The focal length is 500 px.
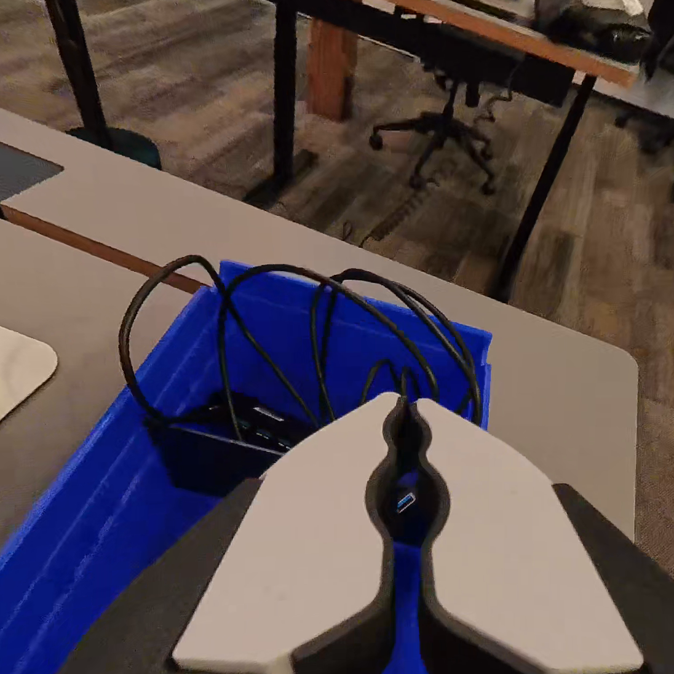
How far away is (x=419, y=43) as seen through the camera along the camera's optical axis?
1.552m

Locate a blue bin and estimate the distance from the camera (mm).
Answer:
(74,543), 264 mm

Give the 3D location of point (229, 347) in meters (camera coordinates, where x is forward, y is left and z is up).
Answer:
(0.418, 0.083, -0.012)

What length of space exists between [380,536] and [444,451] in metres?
0.028

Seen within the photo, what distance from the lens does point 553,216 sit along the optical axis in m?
2.521

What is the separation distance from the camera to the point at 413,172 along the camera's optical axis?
8.166ft

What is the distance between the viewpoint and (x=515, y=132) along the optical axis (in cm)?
323.1

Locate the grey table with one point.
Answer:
(572, 416)

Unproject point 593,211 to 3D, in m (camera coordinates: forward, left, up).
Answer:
(2.640, -1.377, 0.658)

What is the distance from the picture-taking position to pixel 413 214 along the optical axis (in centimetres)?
233.0

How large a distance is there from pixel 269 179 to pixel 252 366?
1952mm

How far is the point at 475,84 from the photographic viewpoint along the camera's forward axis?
7.881ft

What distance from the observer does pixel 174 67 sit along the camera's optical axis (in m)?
3.062

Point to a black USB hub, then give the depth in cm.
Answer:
(227, 454), 31.1 cm

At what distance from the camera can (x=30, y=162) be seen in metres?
0.662

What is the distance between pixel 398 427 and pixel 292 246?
513 millimetres
